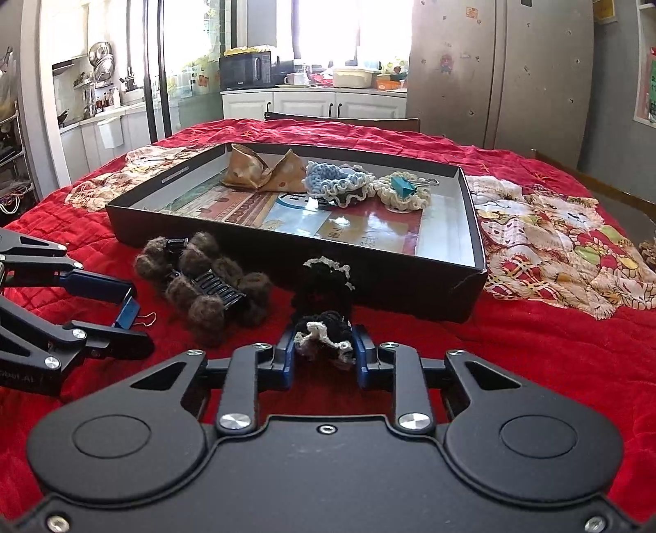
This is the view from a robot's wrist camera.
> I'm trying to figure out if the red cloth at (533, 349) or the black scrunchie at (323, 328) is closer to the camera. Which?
black scrunchie
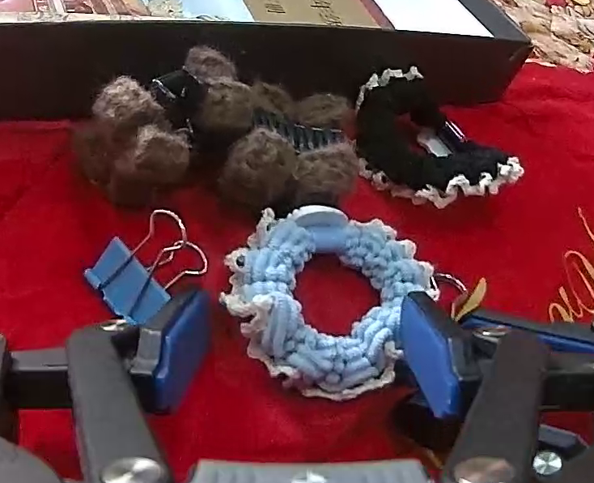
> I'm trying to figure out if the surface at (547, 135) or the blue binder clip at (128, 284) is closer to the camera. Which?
blue binder clip at (128, 284)
